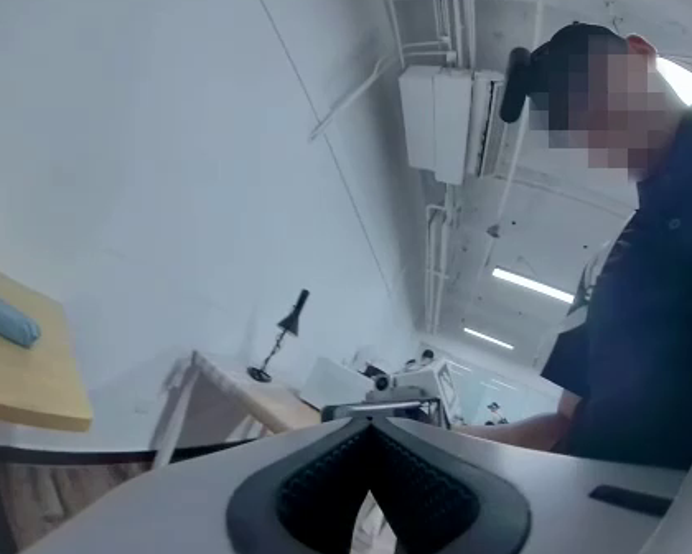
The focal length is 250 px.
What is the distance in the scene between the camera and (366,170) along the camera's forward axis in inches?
77.49

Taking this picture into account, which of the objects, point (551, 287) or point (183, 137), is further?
point (551, 287)

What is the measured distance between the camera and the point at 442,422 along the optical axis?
0.803 feet

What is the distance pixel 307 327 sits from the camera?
198.3 centimetres

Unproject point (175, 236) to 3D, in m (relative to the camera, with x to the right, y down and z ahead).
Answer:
(-0.708, -0.173, 0.936)

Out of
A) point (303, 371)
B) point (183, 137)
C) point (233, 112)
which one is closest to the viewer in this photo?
point (183, 137)

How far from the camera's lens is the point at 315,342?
2170 millimetres

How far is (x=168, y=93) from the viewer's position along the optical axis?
70.9cm

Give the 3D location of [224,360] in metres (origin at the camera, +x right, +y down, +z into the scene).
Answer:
(-0.633, 0.423, 1.194)

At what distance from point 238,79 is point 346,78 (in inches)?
31.57

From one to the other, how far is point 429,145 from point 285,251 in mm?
1465

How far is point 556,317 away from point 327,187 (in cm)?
547.4

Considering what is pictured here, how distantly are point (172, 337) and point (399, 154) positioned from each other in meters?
2.428

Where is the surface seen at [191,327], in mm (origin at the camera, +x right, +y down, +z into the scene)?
(-759, 237, 1116)

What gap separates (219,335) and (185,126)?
3.334 ft

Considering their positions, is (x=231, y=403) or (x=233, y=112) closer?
(x=233, y=112)

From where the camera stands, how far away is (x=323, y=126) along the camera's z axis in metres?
1.377

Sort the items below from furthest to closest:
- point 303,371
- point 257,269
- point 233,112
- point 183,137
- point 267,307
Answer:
point 303,371 → point 267,307 → point 257,269 → point 233,112 → point 183,137

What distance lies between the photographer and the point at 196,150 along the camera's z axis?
0.891 m

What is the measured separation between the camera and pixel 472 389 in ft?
18.114

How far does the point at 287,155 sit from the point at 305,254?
651mm

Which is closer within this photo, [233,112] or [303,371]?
[233,112]

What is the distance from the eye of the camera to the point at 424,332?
649.8 cm
